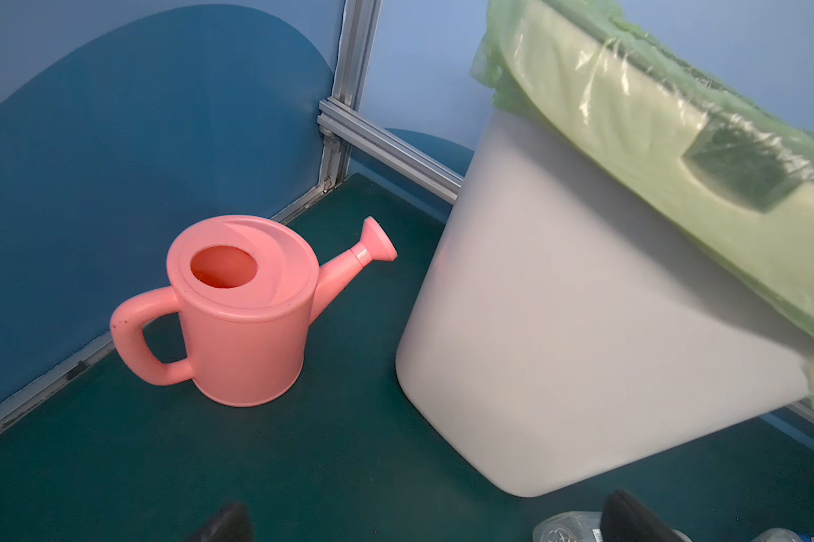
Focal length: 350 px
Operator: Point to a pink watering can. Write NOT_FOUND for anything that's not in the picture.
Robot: (242, 315)
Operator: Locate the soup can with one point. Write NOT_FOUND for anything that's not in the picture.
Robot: NOT_FOUND
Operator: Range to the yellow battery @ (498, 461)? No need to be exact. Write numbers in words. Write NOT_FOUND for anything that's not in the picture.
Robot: NOT_FOUND
